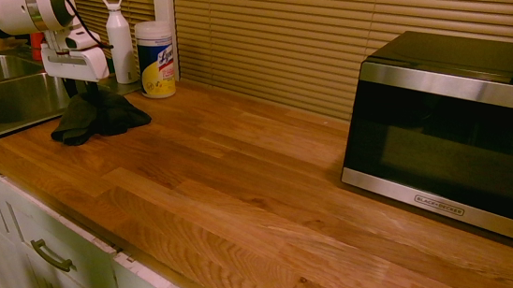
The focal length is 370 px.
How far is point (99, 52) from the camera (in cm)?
85.4
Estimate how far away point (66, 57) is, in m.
0.880
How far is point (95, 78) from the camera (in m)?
0.856
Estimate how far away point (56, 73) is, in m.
0.927
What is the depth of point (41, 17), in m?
0.726
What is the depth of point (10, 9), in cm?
71.0
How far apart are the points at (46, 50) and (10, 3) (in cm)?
20.1
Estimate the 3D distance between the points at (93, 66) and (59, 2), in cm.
15.1
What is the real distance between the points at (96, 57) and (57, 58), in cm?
12.8
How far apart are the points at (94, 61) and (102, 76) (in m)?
0.038
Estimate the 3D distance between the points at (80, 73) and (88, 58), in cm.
6.5
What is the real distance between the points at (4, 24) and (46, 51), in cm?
18.2
